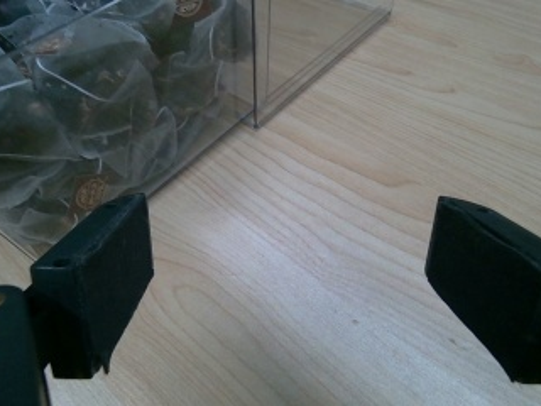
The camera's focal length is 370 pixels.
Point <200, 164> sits 0.213 metres from the camera.
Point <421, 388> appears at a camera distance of 0.145 metres.
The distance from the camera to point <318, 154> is 0.220 metres.
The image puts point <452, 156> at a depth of 0.221 metres.
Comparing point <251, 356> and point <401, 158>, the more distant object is point <401, 158>.
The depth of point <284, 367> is 0.148 metres.
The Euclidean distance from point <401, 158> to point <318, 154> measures 0.049 metres.
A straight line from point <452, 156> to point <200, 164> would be 0.149 metres long.
